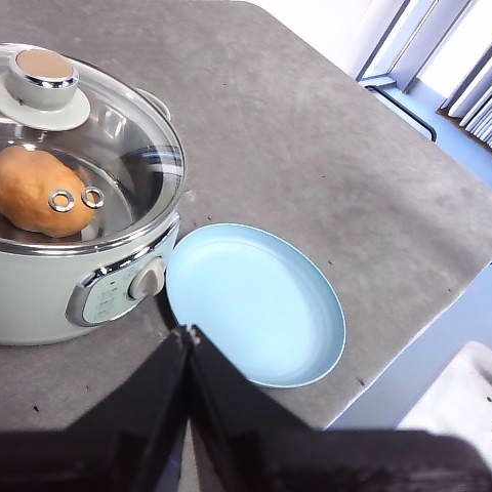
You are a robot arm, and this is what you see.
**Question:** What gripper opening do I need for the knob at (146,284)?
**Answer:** 0.035 meters

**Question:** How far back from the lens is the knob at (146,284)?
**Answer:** 0.368 meters

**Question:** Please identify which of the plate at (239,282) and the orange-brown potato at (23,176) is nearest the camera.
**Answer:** the orange-brown potato

